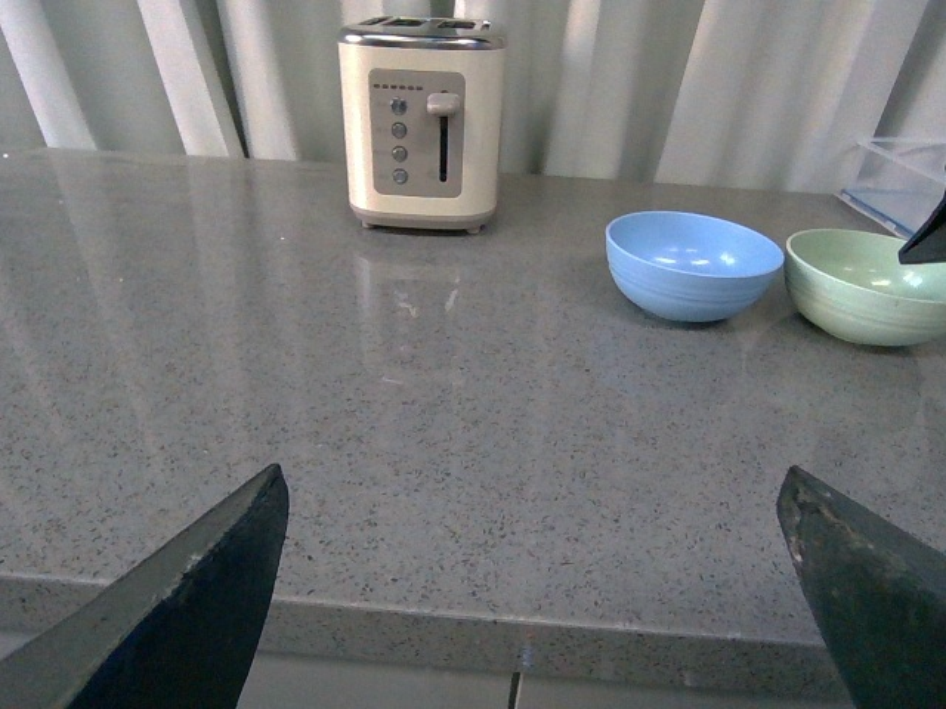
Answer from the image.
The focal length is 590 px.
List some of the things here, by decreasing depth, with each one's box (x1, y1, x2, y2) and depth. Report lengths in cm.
- white curtain: [0, 0, 946, 192], 74.0 cm
- clear plastic container: [838, 137, 946, 238], 68.7 cm
- cream toaster: [338, 16, 506, 233], 50.5 cm
- blue bowl: [606, 211, 783, 322], 50.5 cm
- light green bowl: [785, 229, 946, 346], 39.3 cm

